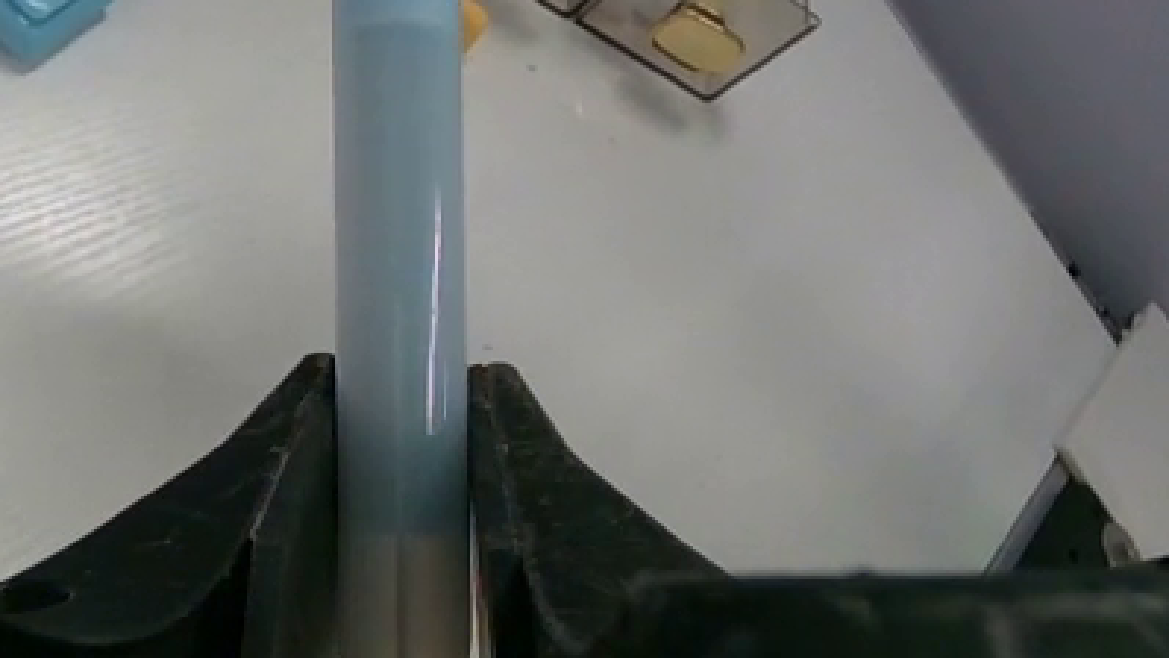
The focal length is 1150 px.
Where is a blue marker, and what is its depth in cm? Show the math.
Position in the image: (418, 483)
Opposite edges: (338, 256), (461, 254)
Size in the image = sqrt((461 - 338)^2 + (256 - 254)^2) = 123 px
True size: about 1.3 cm
Depth = focal length * true size / size in the image = 1150 * 1.3 / 123 = 12.2 cm
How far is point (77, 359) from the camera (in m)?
0.303
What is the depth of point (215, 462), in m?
0.103
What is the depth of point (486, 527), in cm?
9.3
